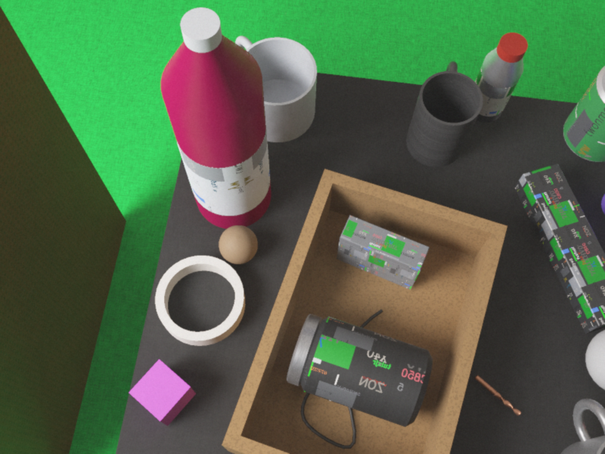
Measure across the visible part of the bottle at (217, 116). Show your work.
Actual size ≈ 8.4 cm
Edges: (170, 121), (264, 113)
Apparent size = sqrt((264 - 170)^2 + (121 - 113)^2) = 94 px
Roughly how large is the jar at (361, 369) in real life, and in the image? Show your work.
Actual size ≈ 12.9 cm
Edges: (295, 347), (425, 391)
Apparent size = sqrt((425 - 295)^2 + (391 - 347)^2) = 137 px
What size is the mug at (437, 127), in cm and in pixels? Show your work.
Actual size ≈ 11.6 cm
Edges: (421, 163), (462, 73)
Apparent size = sqrt((462 - 421)^2 + (163 - 73)^2) = 99 px
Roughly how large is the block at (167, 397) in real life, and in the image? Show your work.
Actual size ≈ 5.2 cm
Edges: (144, 376), (181, 409)
Apparent size = sqrt((181 - 144)^2 + (409 - 376)^2) = 50 px
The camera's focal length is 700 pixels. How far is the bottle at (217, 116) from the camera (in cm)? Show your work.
Depth = focal length * actual size / apparent size = 700 * 8.4 / 94 = 62.6 cm
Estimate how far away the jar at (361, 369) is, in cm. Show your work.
Depth = focal length * actual size / apparent size = 700 * 12.9 / 137 = 65.9 cm
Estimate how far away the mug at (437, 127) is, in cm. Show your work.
Depth = focal length * actual size / apparent size = 700 * 11.6 / 99 = 82.0 cm
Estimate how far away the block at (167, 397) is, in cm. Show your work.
Depth = focal length * actual size / apparent size = 700 * 5.2 / 50 = 72.8 cm
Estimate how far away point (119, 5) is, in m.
1.721
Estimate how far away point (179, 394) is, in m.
0.692
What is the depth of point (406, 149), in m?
0.846
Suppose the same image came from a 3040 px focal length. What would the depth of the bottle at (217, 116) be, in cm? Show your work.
Depth = focal length * actual size / apparent size = 3040 * 8.4 / 94 = 271.7 cm
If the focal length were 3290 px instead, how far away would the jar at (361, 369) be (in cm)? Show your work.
Depth = focal length * actual size / apparent size = 3290 * 12.9 / 137 = 309.8 cm
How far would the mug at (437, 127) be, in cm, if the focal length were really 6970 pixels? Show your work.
Depth = focal length * actual size / apparent size = 6970 * 11.6 / 99 = 816.7 cm
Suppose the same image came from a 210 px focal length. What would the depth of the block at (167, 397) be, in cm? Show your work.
Depth = focal length * actual size / apparent size = 210 * 5.2 / 50 = 21.8 cm
